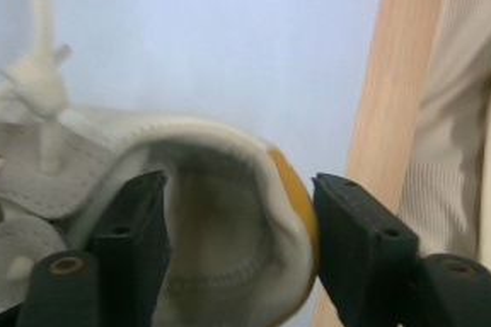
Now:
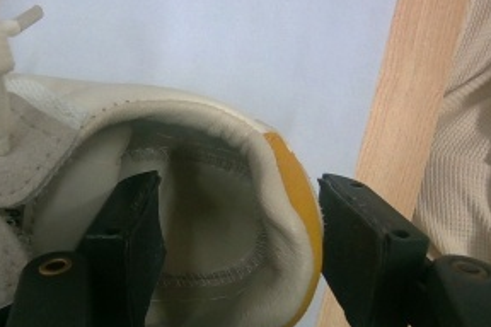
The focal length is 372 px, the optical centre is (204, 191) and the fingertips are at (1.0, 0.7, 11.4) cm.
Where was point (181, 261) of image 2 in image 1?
[191, 265]
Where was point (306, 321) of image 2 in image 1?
[303, 316]
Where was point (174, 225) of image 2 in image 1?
[184, 232]
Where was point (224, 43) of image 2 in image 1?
[222, 67]
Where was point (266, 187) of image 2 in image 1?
[271, 195]
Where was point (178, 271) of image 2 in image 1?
[188, 274]
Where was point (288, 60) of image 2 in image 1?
[280, 80]
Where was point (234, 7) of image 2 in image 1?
[230, 35]
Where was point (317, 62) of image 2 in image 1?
[306, 81]
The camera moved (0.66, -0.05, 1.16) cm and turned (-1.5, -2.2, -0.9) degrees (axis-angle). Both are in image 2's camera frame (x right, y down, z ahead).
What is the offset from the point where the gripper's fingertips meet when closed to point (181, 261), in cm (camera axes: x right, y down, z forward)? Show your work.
Match in image 1: (191, 265)
Lens distortion: small
With the camera's turn undone = (191, 265) rotated by (1.5, 2.2, 0.9) degrees = (204, 255)
Parallax in x = 204 − 181 = 23 px
Pixels from centre = 204 − 204 = 0 px
Depth = (focal length × move right − pixels from centre × move ahead) / parallax = (372 × 0.66 − 0 × 1.16) / 23 = (245.52 − 0) / 23 = 245.52 / 23 = 10.7 cm
Right of the camera = (x − centre x) × depth / focal length = (181 − 204) × 10.7 / 372 = -0.7 cm
Down from the camera = (y − centre y) × depth / focal length = (261 − 191) × 10.7 / 372 = 2.0 cm
Offset = (right, down, depth) − fingertips = (-0.7, 2.0, 10.7) − (1.0, 0.7, 11.4) = (-1.7, 1.3, -0.7) cm
Between the fingers? maybe
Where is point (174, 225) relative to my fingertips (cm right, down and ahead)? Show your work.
Match in image 1: (184, 232)
Lens distortion: small
With the camera's turn undone = (184, 232) rotated by (1.5, 2.2, 0.9) degrees = (198, 222)
Parallax in x = 198 − 174 = 24 px
Pixels from centre = 198 − 204 = -6 px
Depth = (focal length × move right − pixels from centre × move ahead) / parallax = (372 × 0.66 − (-6) × 1.16) / 24 = (245.52 − (-6.96)) / 24 = 252.48 / 24 = 10.5 cm
Right of the camera = (x − centre x) × depth / focal length = (174 − 204) × 10.5 / 372 = -0.8 cm
Down from the camera = (y − centre y) × depth / focal length = (225 − 191) × 10.5 / 372 = 1.0 cm
Offset = (right, down, depth) − fingertips = (-0.8, 1.0, 10.5) − (1.0, 0.7, 11.4) = (-1.8, 0.3, -0.9) cm
Between the fingers? yes
